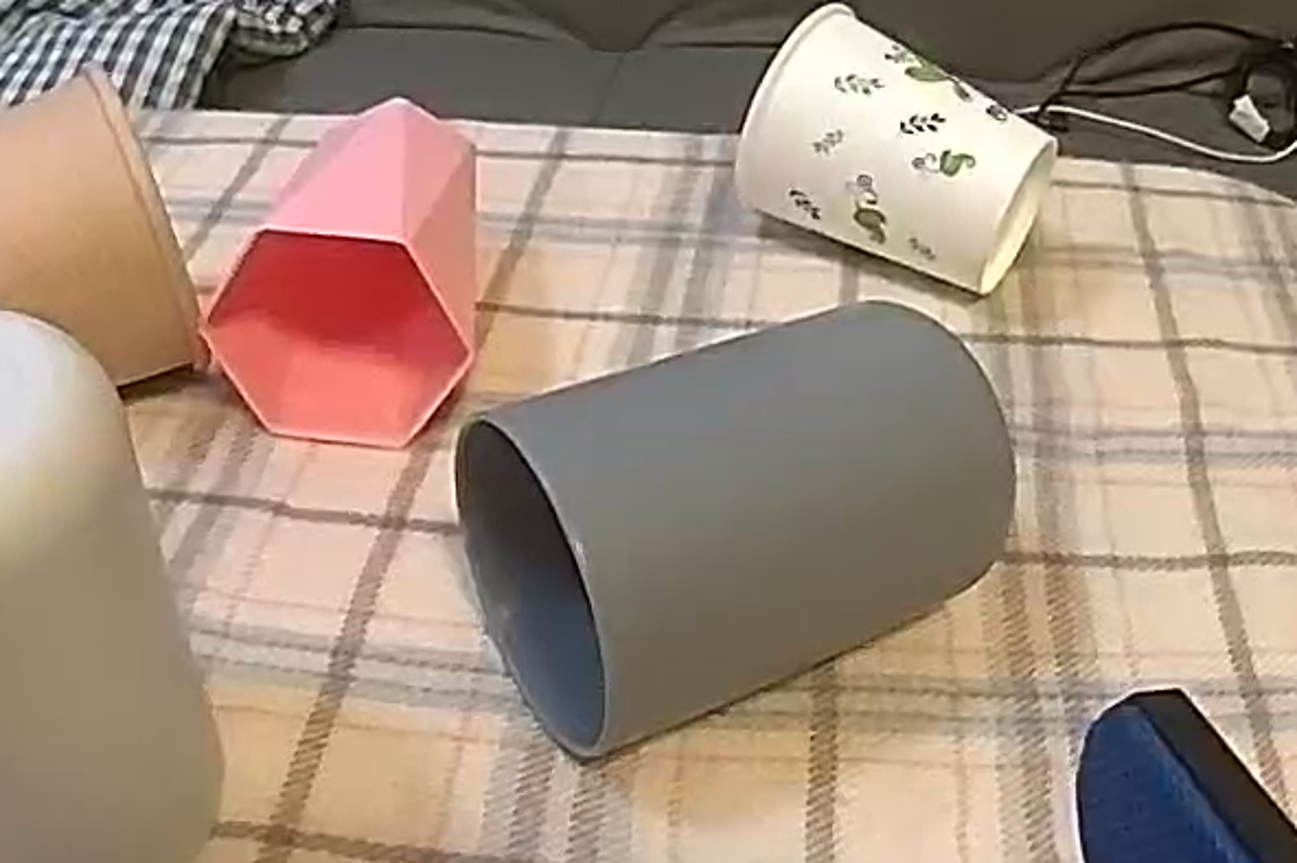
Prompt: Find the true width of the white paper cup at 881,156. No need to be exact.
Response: 6 cm.

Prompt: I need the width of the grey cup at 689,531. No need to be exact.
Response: 7 cm.

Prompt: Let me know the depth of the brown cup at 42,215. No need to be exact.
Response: 31 cm.

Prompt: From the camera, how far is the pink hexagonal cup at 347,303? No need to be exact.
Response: 34 cm.

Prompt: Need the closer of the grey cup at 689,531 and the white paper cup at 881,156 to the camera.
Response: The grey cup.

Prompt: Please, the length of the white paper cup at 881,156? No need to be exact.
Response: 9 cm.

